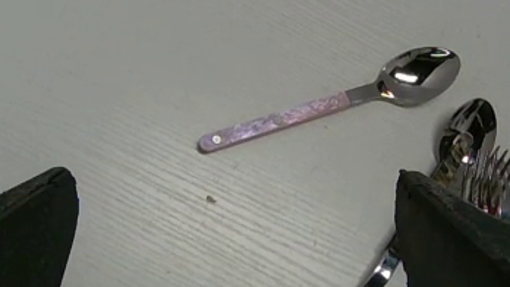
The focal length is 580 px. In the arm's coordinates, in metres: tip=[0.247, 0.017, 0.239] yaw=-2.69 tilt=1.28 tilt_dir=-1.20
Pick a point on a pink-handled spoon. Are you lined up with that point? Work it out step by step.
Pink-handled spoon: at (295, 113)
Going straight down, the gripper lands at: (146, 279)
Error right in the image ≈ 0.096 m
Error up in the image ≈ 0.118 m
Image right, in the arm's axes = (cos(yaw), sin(yaw)) = (cos(-2.69), sin(-2.69)) = (-0.900, -0.436)
Image up, in the arm's axes = (-sin(yaw), cos(yaw)) = (0.436, -0.900)
Move = error right · image right + error up · image up = 0.096 · (-0.900, -0.436) + 0.118 · (0.436, -0.900) = (-0.035, -0.148) m
New position = tip + move = (0.247, 0.017) + (-0.035, -0.148) = (0.212, -0.131) m
Distance to move = √((-0.035)² + (-0.148)²) = 0.152 m
Lined up (within 0.02 m)? 0.152 ≥ 0.02, so no
